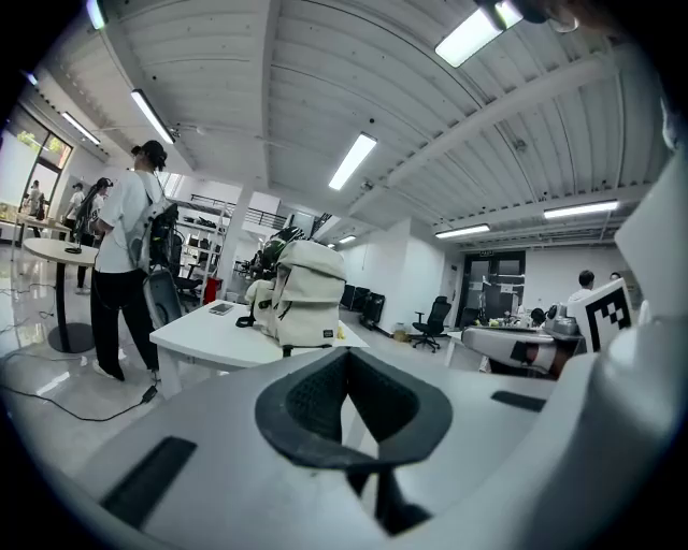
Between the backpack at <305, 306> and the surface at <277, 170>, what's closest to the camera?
the backpack at <305, 306>
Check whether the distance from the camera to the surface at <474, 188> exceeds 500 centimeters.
nope
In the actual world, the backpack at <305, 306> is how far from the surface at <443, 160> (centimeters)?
around 253.8 centimeters
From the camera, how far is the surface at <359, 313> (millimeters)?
around 4169 millimeters
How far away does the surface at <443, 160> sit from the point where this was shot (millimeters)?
around 1788 millimeters
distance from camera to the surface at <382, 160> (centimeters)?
around 213.4 centimeters
